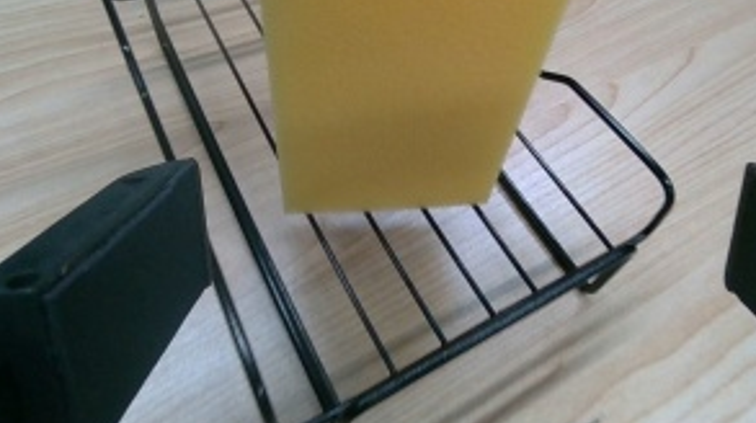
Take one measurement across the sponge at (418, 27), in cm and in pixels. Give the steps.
True span ≈ 6.6 cm
Edges: (264, 27), (556, 27)
Span in pixels = 556 − 264 = 292 px
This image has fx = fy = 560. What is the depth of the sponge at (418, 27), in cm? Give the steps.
Depth = focal length × true span / span in pixels = 560 × 6.6 / 292 = 12.7 cm
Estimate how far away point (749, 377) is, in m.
0.208
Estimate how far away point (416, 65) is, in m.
0.135
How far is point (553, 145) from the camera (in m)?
0.263
